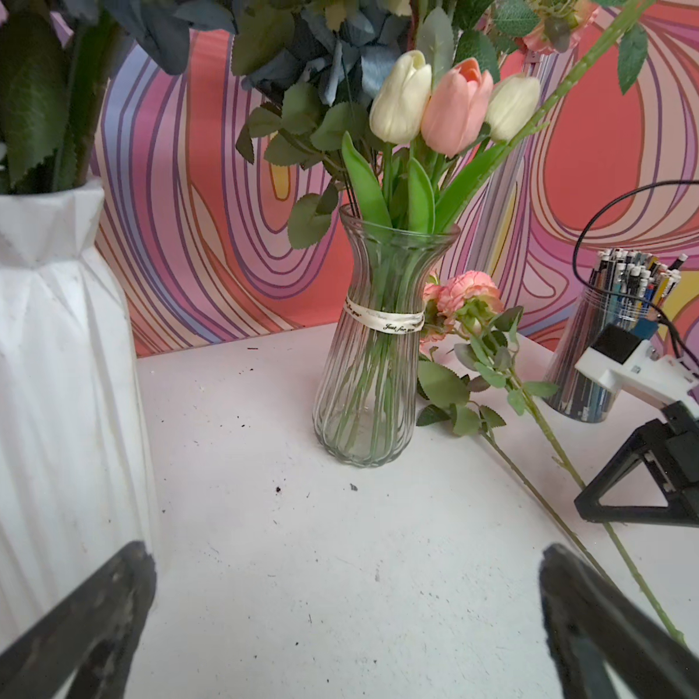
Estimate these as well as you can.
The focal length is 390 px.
1. What's the z-distance of the tall white faceted vase from the camera? Roughly is fine.
0.14 m.
2. What's the z-distance of the small pink bloom @ (455, 112) from the camera? Roughly is fine.
0.21 m.
3. What's the z-distance of the cream ribbon from the camera? Roughly is fine.
0.32 m.
4. gripper aperture needed for the small pink bloom @ (455, 112)? Roughly is fine.
0.03 m.
